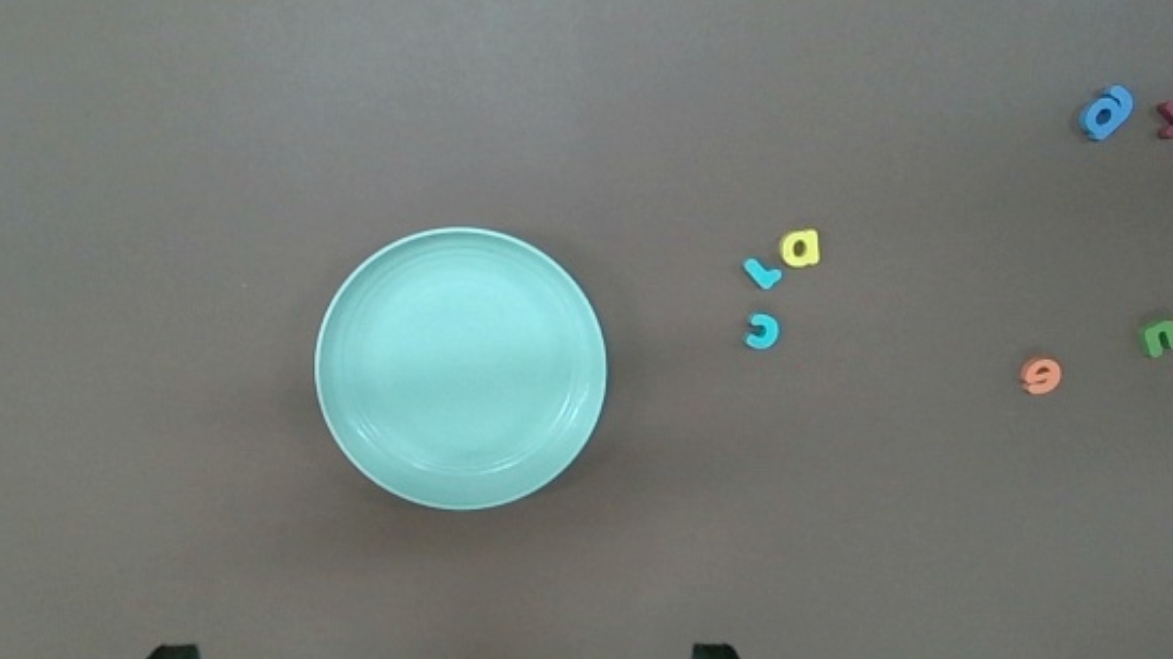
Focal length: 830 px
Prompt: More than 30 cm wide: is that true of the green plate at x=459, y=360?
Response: No.

